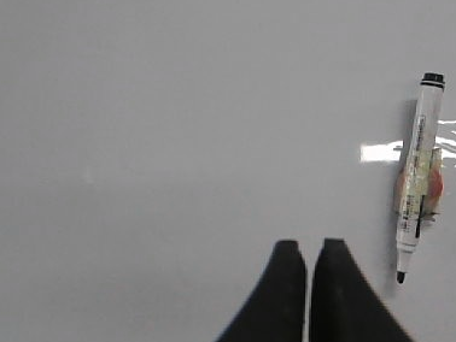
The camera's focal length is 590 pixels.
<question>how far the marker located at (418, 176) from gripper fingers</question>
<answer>about 27.1 centimetres</answer>
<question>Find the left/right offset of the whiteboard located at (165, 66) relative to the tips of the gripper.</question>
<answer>left by 9.6 centimetres</answer>
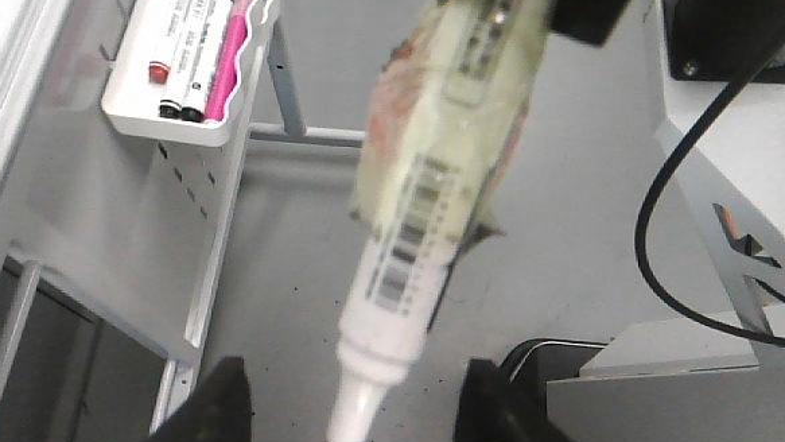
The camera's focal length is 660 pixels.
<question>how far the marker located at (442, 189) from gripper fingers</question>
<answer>about 4.3 centimetres</answer>
